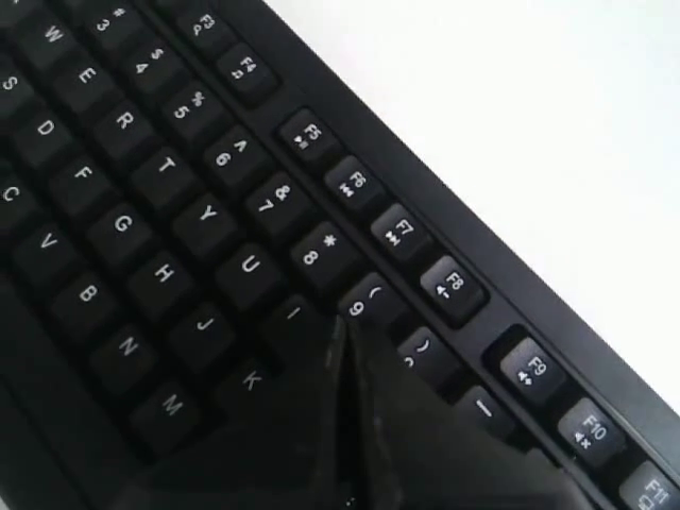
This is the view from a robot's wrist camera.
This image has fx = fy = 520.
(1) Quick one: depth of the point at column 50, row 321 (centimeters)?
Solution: About 14.2 centimeters.
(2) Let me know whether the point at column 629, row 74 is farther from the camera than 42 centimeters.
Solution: Nope.
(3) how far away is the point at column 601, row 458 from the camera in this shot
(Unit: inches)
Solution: About 5.2 inches.
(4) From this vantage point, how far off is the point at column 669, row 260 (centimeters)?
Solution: About 16.6 centimeters.
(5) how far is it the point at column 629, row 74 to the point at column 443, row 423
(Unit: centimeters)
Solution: About 16.2 centimeters.
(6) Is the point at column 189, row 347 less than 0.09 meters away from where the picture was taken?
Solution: Nope.
